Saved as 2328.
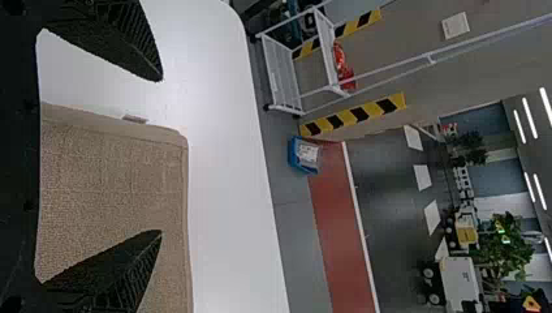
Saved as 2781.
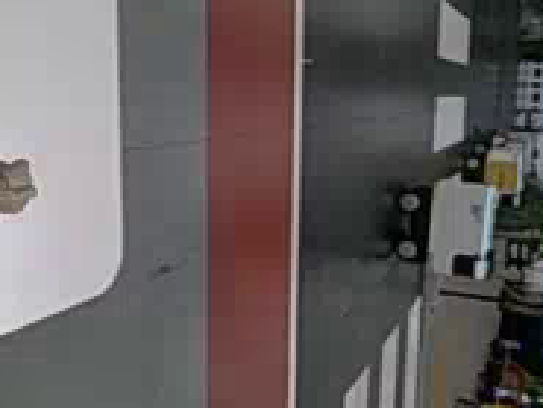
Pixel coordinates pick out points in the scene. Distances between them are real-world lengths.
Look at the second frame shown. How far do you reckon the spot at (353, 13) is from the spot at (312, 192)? I'd say 1.17 m.
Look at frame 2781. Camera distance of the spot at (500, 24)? Looks like 11.06 m.
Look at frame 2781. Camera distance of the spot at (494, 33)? Estimated at 10.36 m.
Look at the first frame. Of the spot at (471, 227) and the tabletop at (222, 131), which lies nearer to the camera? The tabletop at (222, 131) is nearer.
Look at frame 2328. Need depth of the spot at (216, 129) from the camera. The depth is 0.39 m.
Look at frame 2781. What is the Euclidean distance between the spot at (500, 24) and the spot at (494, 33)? About 0.84 m, straight-line.
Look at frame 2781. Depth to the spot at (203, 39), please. The depth is 2.20 m.
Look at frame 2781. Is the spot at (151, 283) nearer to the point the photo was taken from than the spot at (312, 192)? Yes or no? yes
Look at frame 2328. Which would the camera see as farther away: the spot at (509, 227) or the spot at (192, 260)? The spot at (509, 227) is the farther one.
